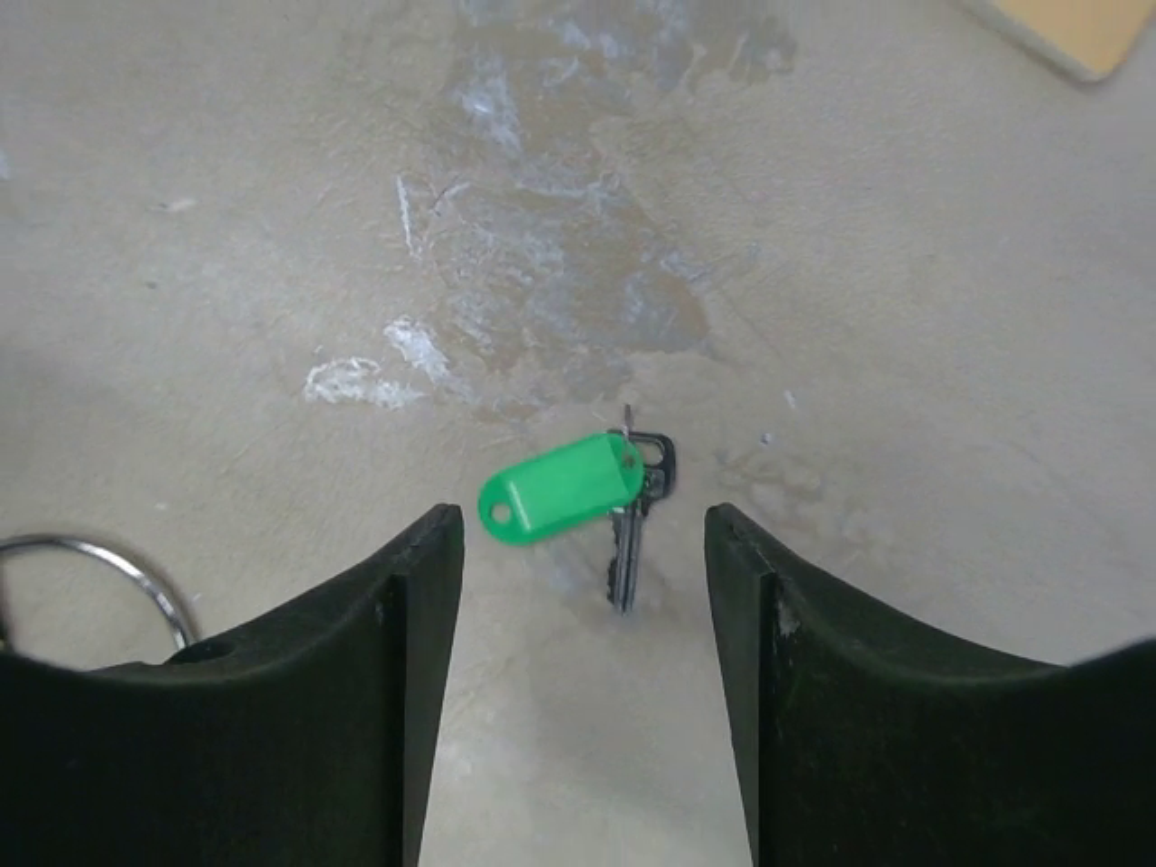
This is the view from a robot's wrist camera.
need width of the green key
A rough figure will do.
22 millimeters
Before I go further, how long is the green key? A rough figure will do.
49 millimeters
